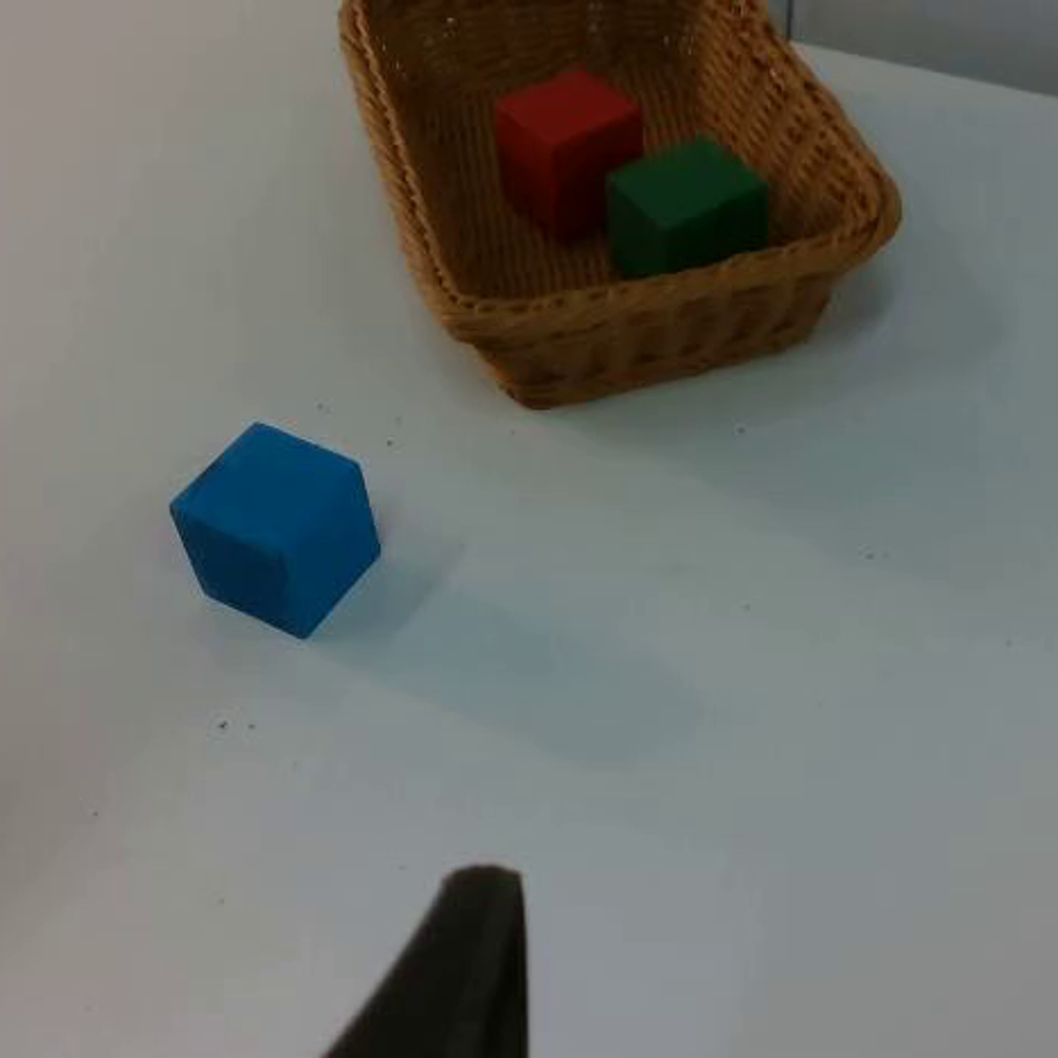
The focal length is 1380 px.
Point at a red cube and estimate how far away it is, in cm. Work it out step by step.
Location: (569, 130)
Endpoints: (523, 212), (597, 77)
Apparent size = √((597 - 523)² + (212 - 77)²) = 154 px
Real size ≈ 6.7 cm
Distance from the camera = focal length · real size / apparent size = 1380 · 6.7 / 154 = 60.0 cm
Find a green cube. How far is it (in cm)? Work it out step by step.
Location: (685, 209)
Endpoints: (610, 228), (765, 183)
Apparent size = √((765 - 610)² + (228 - 183)²) = 161 px
Real size ≈ 6.8 cm
Distance from the camera = focal length · real size / apparent size = 1380 · 6.8 / 161 = 58.3 cm
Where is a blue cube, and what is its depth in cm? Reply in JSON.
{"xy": [277, 526], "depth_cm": 47.6}
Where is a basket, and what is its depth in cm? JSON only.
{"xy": [565, 329], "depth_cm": 51.9}
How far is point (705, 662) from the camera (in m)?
0.487
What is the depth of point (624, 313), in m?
0.521
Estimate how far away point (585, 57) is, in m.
0.726
